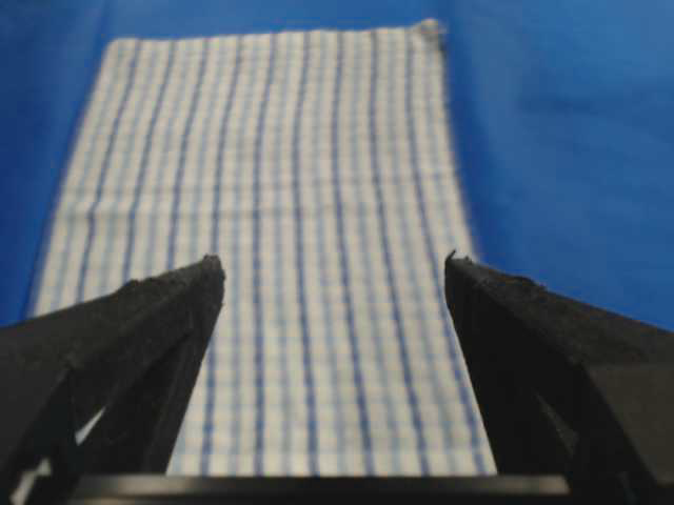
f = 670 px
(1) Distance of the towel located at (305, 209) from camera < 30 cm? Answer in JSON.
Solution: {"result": false}
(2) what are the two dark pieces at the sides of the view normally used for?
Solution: they're gripper fingers, used for grabbing and holding things.
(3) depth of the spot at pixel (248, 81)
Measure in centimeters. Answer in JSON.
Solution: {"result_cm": 49.2}
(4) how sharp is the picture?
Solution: a bit soft and blurry
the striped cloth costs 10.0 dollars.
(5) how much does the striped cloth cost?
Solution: it costs 10.0 dollars.
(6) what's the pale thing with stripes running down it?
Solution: it looks like a striped cloth or towel laid out flat.
